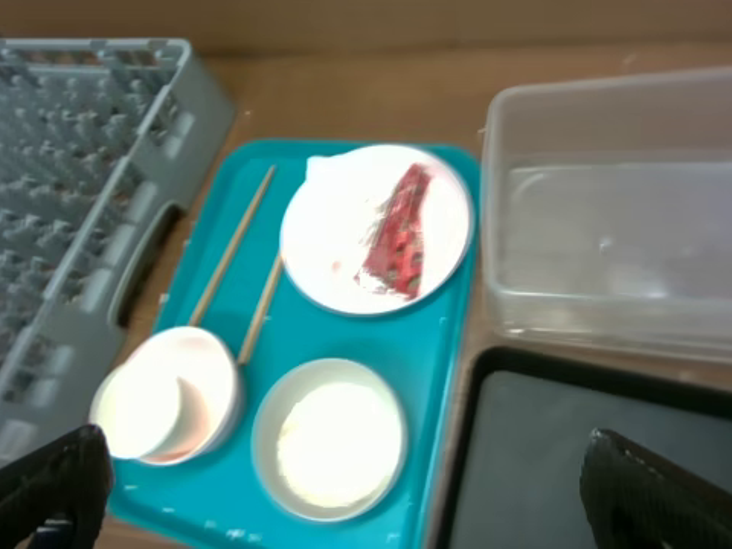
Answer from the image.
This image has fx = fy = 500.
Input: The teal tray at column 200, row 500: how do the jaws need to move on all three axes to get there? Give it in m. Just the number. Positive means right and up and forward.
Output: [-0.127, -0.290, 0.236]
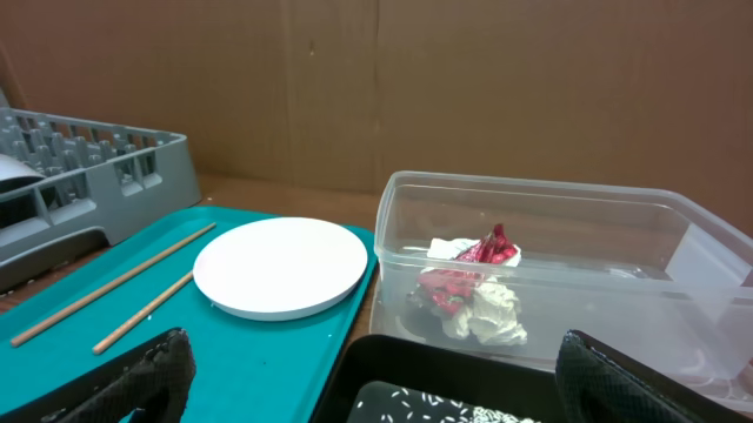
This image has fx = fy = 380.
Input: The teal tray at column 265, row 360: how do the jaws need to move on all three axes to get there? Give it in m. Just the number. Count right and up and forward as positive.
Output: [-0.091, -0.176, 0.165]
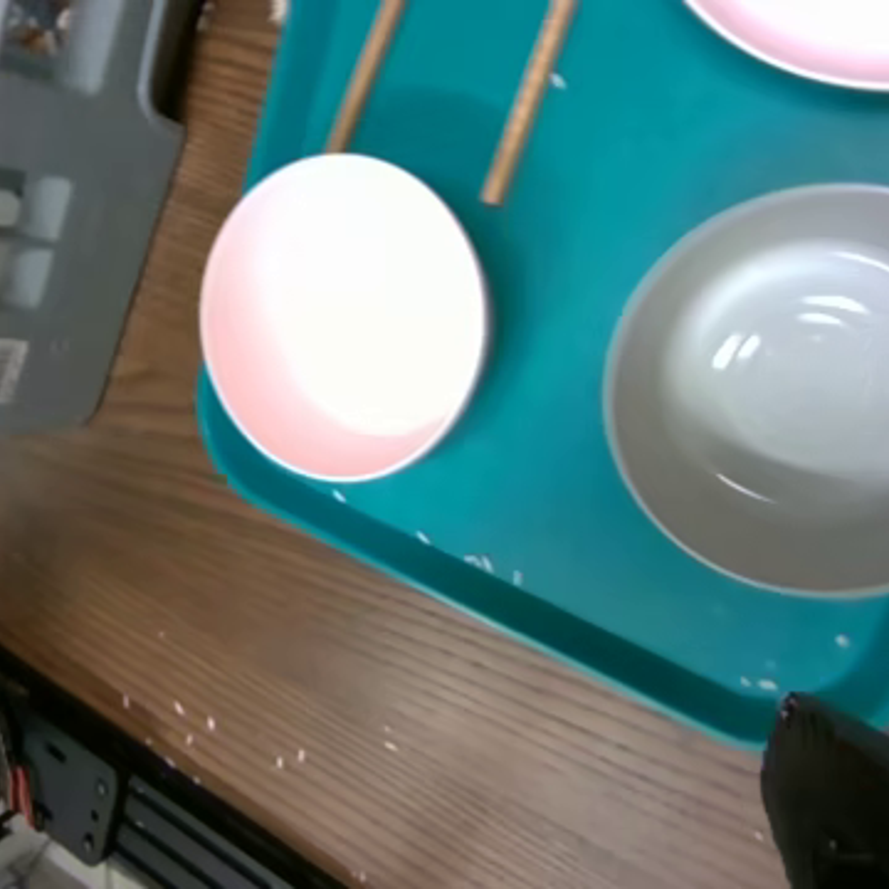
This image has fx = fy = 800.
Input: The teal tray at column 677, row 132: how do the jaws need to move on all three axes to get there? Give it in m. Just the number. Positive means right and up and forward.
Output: [0.103, 0.054, 0.228]
